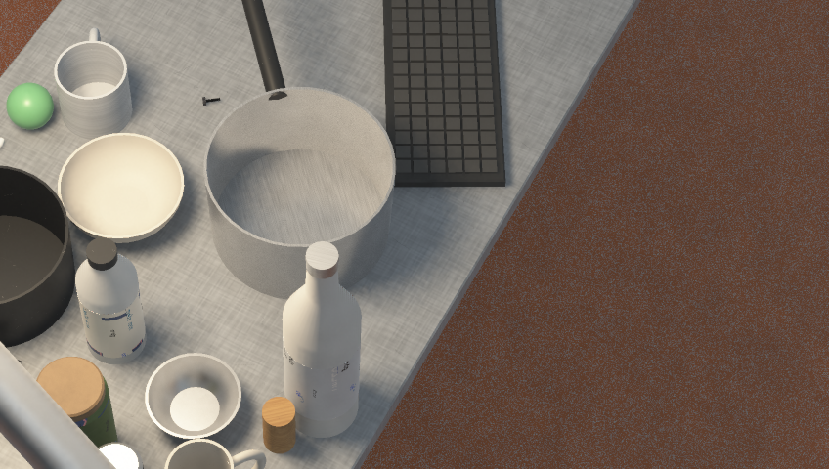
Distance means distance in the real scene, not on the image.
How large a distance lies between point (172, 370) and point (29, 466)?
17.3 centimetres

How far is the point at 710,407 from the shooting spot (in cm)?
303.0

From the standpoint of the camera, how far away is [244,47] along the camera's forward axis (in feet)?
7.841

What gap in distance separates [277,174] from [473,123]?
0.227 m

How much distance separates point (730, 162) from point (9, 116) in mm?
1343

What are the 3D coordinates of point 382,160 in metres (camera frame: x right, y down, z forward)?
(-0.034, -0.079, 2.235)

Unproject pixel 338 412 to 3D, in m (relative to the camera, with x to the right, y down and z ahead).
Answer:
(-0.076, 0.179, 2.097)

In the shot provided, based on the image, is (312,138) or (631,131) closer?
(312,138)

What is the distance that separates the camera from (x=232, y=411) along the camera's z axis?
2.123m

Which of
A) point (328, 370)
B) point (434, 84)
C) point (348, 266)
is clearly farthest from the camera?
point (434, 84)

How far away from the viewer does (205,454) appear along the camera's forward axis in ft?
6.744

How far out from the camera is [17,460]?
210.9cm

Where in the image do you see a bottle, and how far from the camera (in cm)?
(322, 348), 197.5 cm

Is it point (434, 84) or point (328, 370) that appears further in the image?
point (434, 84)

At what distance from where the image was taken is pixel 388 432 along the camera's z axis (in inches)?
117.69

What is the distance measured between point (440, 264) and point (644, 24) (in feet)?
4.100

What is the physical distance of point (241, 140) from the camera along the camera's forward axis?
2.256m

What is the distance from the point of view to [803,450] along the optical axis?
300.0 cm

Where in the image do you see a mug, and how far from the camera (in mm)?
[93,88], 2347 mm
